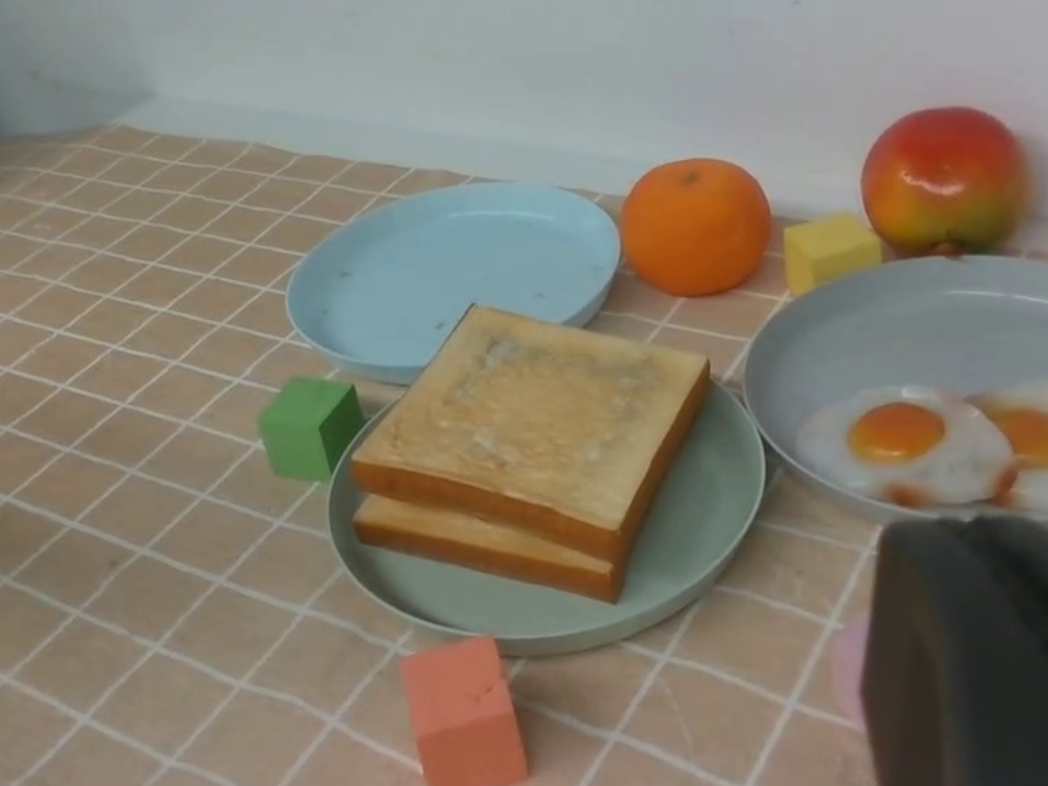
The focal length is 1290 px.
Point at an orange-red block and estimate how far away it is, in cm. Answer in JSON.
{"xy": [466, 715], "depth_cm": 44.0}
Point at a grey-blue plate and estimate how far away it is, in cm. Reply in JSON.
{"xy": [977, 339], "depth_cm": 58.9}
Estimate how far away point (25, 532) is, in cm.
61.6
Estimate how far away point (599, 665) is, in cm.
48.5
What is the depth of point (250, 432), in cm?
64.6
